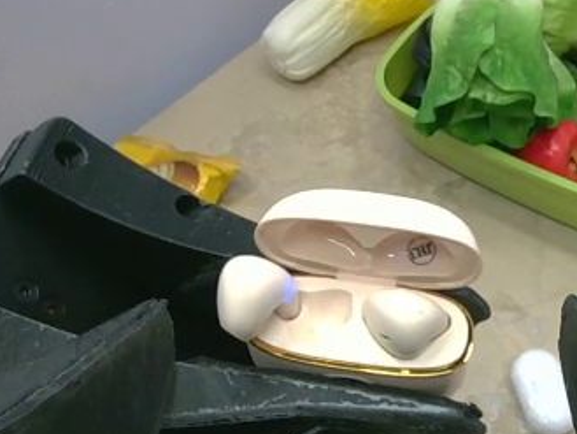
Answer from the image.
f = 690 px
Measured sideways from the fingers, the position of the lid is 10 mm to the right.
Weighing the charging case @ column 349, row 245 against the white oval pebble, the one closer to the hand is the charging case.
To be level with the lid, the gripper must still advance 17 mm.
